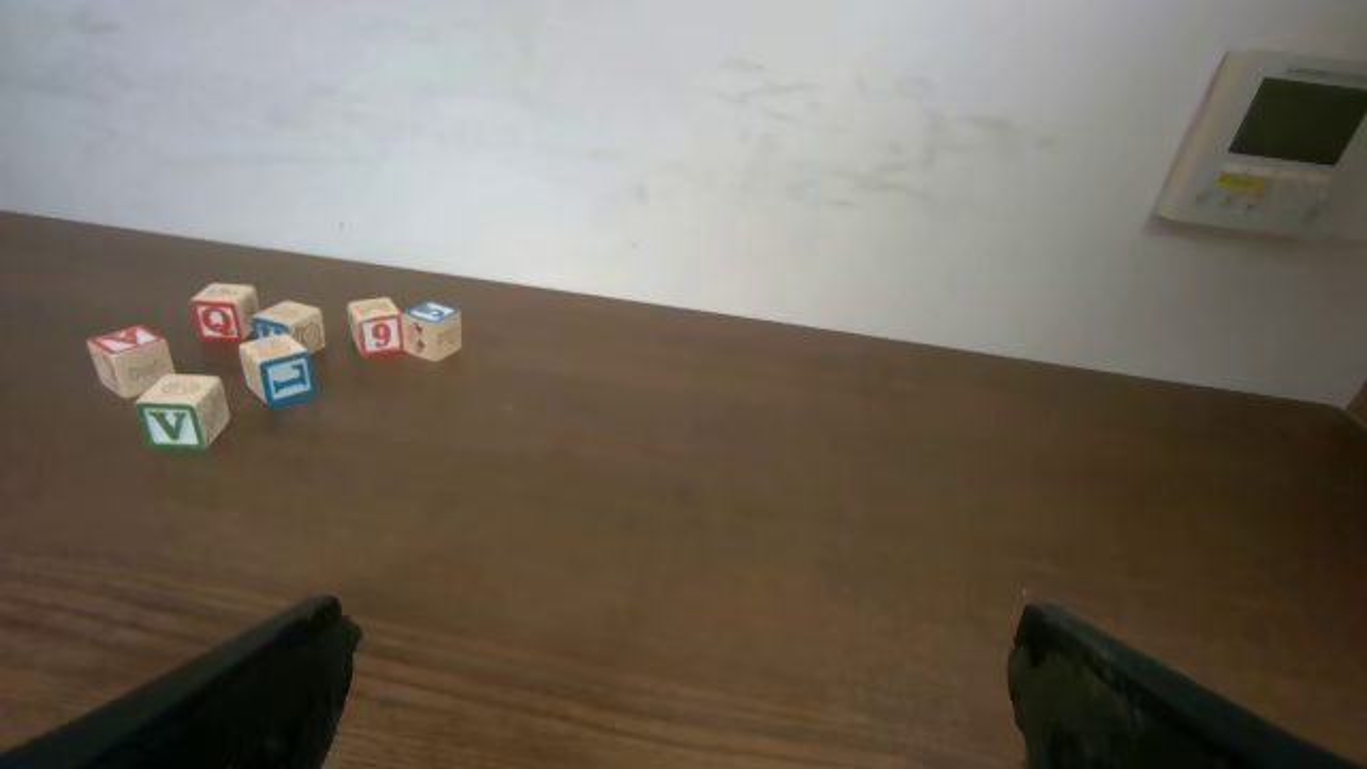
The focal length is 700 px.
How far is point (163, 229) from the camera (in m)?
0.641
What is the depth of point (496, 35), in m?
0.538
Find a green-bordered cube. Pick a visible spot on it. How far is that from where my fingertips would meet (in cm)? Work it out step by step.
Where the fingertips would meet: at (676, 636), depth ≈ 9.5 cm
Green-bordered cube: at (182, 406), depth ≈ 36.9 cm
Forward = object depth - fingertip depth = 36.9 - 9.5 = 27.4 cm
Right of the fingertips ≈ -26.6 cm
Down from the fingertips ≈ -2.1 cm
Distance = sqrt(forward^2 + right^2 + down^2) = sqrt(27.4^2 + (-26.6)^2 + (-2.1)^2) = 38.2 cm
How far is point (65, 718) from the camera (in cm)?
24.6
